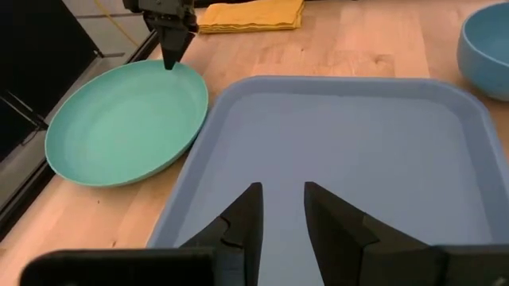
Still short of the blue bowl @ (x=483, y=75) after the jaws advance 0.1 m straight ahead?
Options: Yes | No
Answer:
Yes
Gripper-to-blue bowl alignment offset, please.
Options: 0.262 m left and 0.031 m down | 0.262 m right and 0.031 m up | 0.262 m left and 0.031 m up | 0.262 m right and 0.031 m down
Answer:
0.262 m right and 0.031 m up
